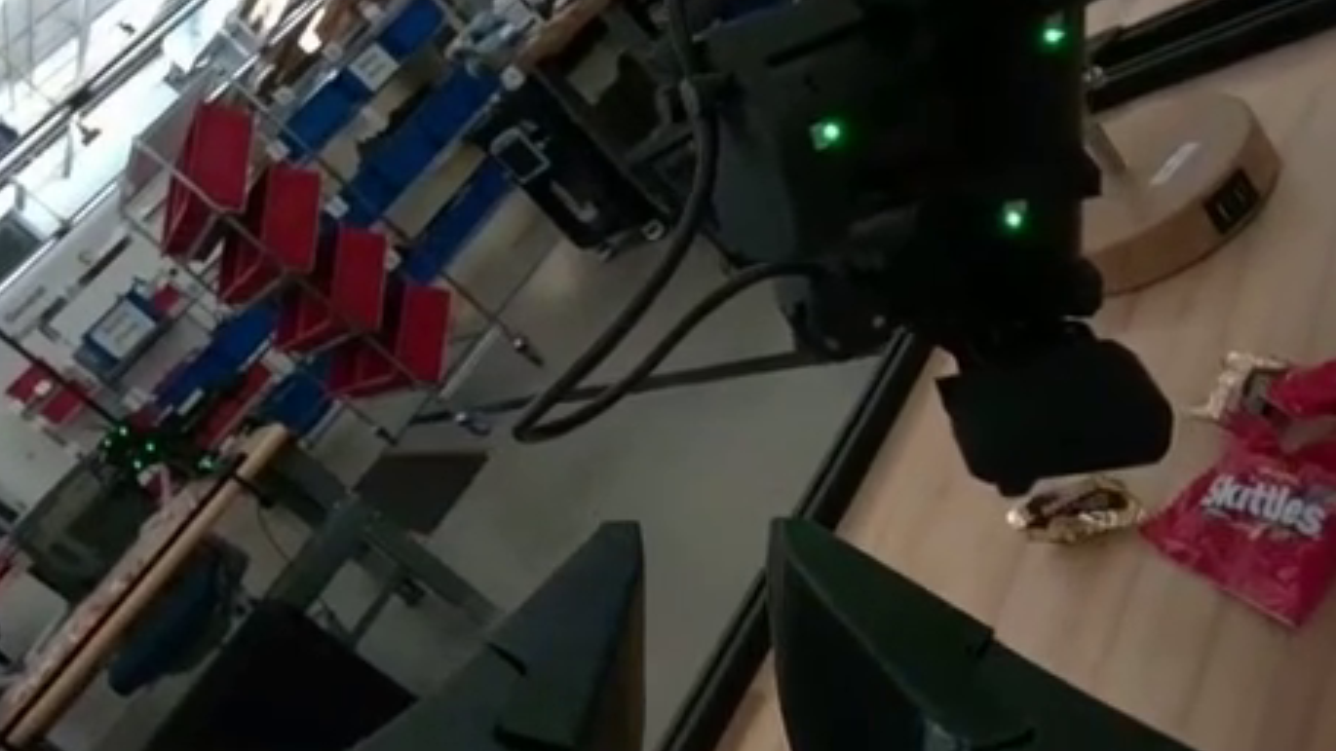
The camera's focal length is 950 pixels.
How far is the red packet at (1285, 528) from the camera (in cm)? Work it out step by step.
Real size ≈ 6.2 cm
Opposite edges: (1220, 463), (1334, 577)
Size in the image = √((1334 - 1220)² + (577 - 463)²) = 161 px
Distance = focal length · real size / size in the image = 950 · 6.2 / 161 = 36.6 cm
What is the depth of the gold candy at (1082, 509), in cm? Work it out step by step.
Real size ≈ 5.1 cm
Opposite edges: (1017, 528), (1129, 497)
Size in the image = √((1129 - 1017)² + (528 - 497)²) = 116 px
Distance = focal length · real size / size in the image = 950 · 5.1 / 116 = 41.8 cm
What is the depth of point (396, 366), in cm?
380.0
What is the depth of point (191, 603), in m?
3.172
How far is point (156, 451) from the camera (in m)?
2.743
